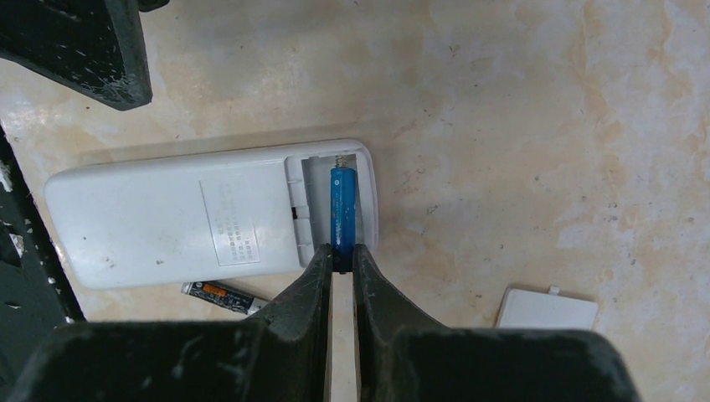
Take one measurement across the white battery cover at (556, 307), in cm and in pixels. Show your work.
Real size ≈ 5.0 cm
Endpoints: (503, 306), (597, 308)
Size in the image = sqrt((597 - 503)^2 + (308 - 306)^2) = 94 px
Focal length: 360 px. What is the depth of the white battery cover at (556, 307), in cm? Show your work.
Distance = focal length * real size / size in the image = 360 * 5.0 / 94 = 19.1 cm
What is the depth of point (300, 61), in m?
0.146
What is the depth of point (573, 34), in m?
0.146
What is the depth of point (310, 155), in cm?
14.7
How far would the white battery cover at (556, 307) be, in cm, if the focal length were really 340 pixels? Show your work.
Distance = focal length * real size / size in the image = 340 * 5.0 / 94 = 18.1 cm
